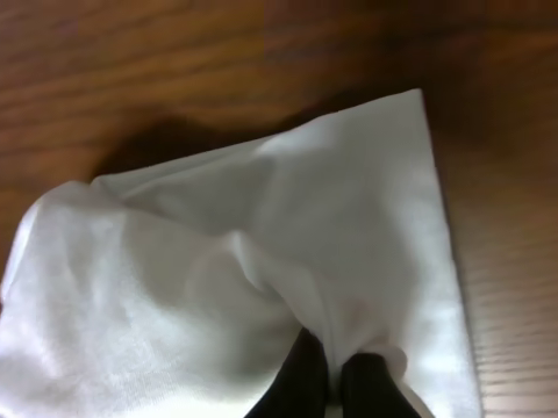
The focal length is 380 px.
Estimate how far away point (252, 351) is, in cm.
13.4
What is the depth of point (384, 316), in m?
0.166
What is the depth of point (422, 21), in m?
0.151
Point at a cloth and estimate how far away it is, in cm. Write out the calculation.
Pixel: (228, 245)
Edges: (12, 254), (450, 254)
Size in pixels = 450 - 12 = 438 px
True size: about 18.1 cm
Distance from the camera = focal length * true size / size in pixels = 380 * 18.1 / 438 = 15.7 cm
